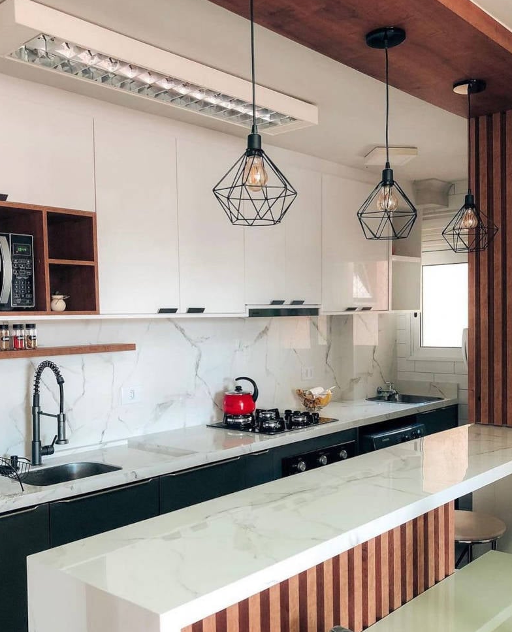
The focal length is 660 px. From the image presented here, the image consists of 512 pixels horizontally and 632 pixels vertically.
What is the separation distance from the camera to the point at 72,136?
2.96 meters

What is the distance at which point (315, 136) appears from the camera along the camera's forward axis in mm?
3835

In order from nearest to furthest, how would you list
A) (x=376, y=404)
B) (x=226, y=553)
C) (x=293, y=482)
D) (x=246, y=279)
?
(x=226, y=553) → (x=293, y=482) → (x=246, y=279) → (x=376, y=404)

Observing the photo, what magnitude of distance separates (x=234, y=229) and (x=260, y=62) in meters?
1.23

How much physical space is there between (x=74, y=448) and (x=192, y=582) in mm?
2169

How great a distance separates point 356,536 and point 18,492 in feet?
4.83

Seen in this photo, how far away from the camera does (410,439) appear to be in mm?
4508

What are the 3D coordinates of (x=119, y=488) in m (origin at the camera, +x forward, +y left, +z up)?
(2.81, 0.58, -0.73)

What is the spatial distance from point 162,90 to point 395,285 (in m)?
3.15

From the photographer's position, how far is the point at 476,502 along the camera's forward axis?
3.10m

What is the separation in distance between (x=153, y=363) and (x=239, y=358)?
2.38 ft

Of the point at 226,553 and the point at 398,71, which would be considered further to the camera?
the point at 398,71

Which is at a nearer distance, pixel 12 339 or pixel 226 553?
pixel 226 553

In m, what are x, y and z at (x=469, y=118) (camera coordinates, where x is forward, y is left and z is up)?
(3.13, -1.02, 0.94)

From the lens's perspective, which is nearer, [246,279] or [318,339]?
[246,279]

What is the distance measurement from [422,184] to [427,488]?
3809 mm

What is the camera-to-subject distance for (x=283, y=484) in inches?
79.6

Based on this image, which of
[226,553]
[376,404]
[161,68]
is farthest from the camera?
[376,404]

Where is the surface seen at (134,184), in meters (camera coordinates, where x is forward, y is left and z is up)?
(3.22, 0.59, 0.64)

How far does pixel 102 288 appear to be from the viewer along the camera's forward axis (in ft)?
10.2

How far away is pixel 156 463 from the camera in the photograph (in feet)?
9.82

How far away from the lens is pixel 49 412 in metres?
3.23

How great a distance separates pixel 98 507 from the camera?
2.72m
